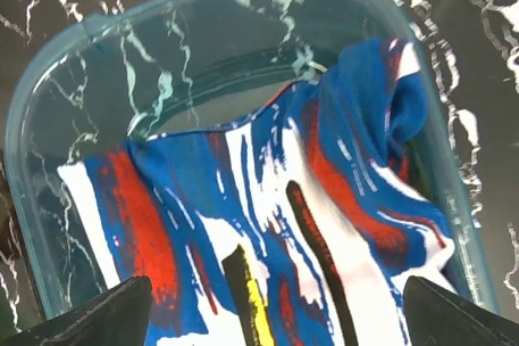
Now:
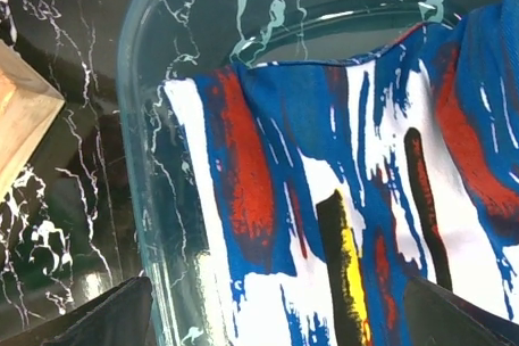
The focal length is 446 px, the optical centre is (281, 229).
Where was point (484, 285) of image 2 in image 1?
[381, 314]
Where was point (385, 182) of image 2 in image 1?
[278, 232]
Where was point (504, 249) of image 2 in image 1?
[392, 279]
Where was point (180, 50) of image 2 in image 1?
[79, 130]
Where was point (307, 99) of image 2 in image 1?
[194, 166]
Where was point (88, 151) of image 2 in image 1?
[3, 237]
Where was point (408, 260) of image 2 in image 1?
[310, 302]
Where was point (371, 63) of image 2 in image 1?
[247, 125]
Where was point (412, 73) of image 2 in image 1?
[285, 130]
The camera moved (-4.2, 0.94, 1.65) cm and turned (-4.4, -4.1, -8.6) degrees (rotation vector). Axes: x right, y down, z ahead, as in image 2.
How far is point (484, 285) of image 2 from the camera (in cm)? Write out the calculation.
Same point in image 1: (381, 314)
Lens distortion: small
Without the rotation = (381, 314) rotated by (4.4, 4.1, 8.6) degrees = (402, 297)
Parallax in x = 402 - 484 = -82 px
Pixels from centre = 402 - 281 = 121 px
Depth = (focal length * move right - pixels from centre * move ahead) / parallax = (446 * (-4.2) - 121 * 1.65) / (-82) = (-1873.2 - 199.65) / (-82) = -2072.85 / (-82) = 25.3 cm
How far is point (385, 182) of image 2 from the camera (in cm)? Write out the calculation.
Same point in image 1: (278, 232)
Lens distortion: small
Without the rotation = (278, 232) rotated by (4.4, 4.1, 8.6) degrees = (312, 200)
Parallax in x = 312 - 385 = -73 px
Pixels from centre = 312 - 281 = 31 px
Depth = (focal length * move right - pixels from centre * move ahead) / parallax = (446 * (-4.2) - 31 * 1.65) / (-73) = (-1873.2 - 51.15) / (-73) = -1924.35 / (-73) = 26.4 cm
